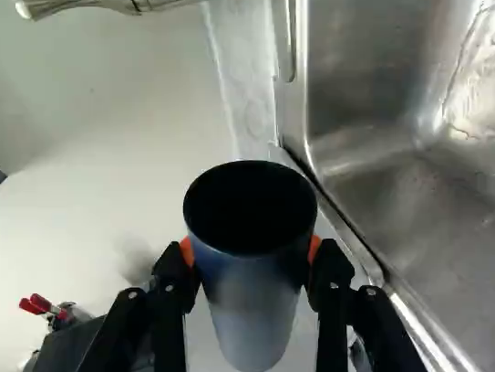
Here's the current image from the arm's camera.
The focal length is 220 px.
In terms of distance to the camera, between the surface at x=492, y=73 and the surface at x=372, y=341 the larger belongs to the surface at x=492, y=73.
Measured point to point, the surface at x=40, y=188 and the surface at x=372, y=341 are 58.3 cm apart.
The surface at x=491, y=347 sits 16.1 cm from the camera.
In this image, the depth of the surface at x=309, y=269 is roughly 13.9 cm.
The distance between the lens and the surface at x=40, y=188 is 43.3 cm.
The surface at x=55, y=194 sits 45.0 cm from the camera.
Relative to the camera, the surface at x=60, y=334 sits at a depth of 49.0 cm.
